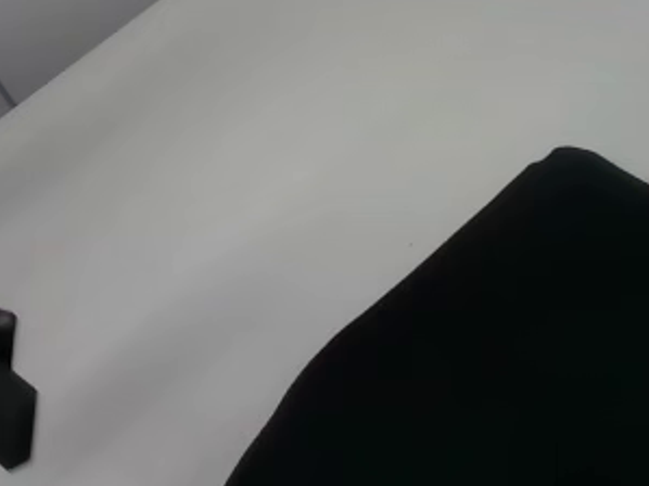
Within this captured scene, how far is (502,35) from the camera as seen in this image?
1.917 feet

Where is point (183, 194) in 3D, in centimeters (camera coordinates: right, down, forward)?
(-6.5, -2.3, 60.9)

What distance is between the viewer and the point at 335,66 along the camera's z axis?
637 mm

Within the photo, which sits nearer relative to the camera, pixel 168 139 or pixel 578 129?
pixel 578 129

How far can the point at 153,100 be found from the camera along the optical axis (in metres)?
0.706

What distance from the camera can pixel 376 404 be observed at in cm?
42.4

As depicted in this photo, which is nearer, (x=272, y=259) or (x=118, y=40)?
(x=272, y=259)

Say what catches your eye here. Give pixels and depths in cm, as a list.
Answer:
- shirt [647,443]: 36.7 cm

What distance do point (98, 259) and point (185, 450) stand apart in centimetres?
15.7

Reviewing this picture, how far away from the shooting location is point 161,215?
0.605m

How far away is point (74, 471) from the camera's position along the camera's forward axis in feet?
1.604

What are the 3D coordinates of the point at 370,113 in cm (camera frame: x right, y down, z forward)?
(2.0, -5.8, 58.6)

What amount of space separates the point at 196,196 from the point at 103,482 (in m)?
0.165

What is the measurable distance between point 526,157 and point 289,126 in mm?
144

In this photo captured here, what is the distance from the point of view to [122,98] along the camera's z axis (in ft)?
2.387

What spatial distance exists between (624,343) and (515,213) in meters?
0.089

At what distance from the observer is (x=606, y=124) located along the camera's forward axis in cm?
49.7

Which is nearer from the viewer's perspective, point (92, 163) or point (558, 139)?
point (558, 139)
